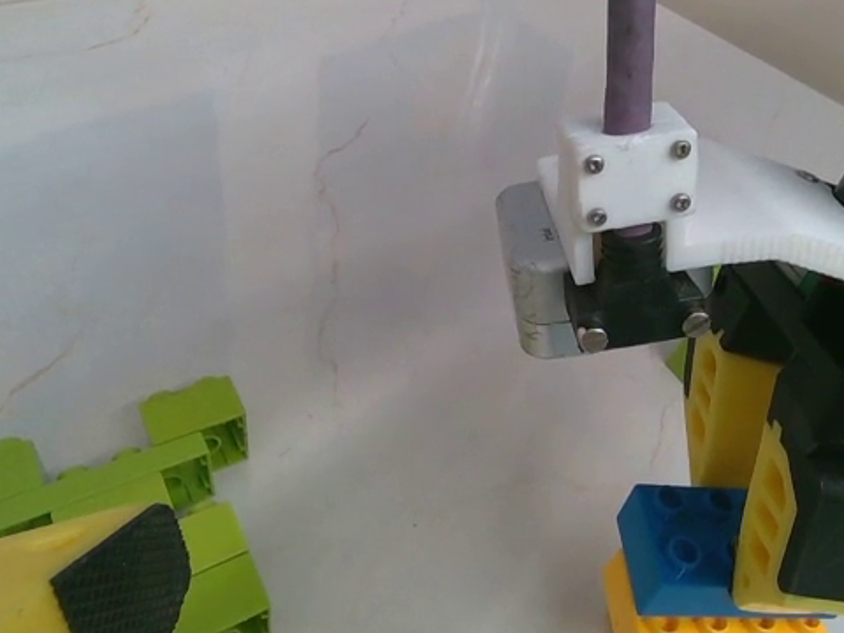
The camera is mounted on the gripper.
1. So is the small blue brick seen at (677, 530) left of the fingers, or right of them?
Right
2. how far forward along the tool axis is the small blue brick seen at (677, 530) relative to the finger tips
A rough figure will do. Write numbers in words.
Seven centimetres
